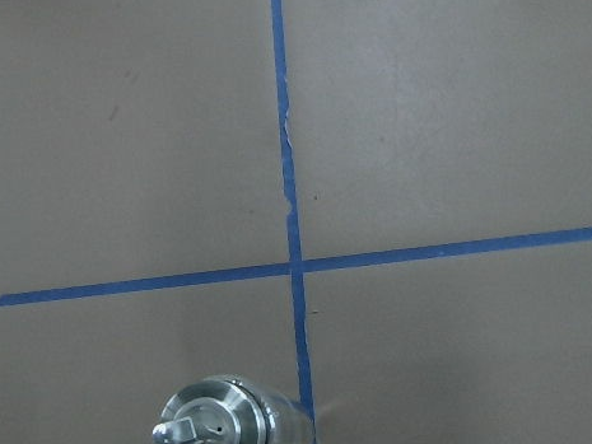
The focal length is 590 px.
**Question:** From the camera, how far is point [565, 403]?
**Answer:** approximately 41.5 cm

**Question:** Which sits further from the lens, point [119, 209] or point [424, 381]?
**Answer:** point [119, 209]

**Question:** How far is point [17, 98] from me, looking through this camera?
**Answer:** approximately 56.2 cm

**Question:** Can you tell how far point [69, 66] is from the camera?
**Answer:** approximately 56.6 cm

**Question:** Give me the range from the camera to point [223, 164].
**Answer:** approximately 51.0 cm

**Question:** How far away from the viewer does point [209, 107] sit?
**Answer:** approximately 53.0 cm

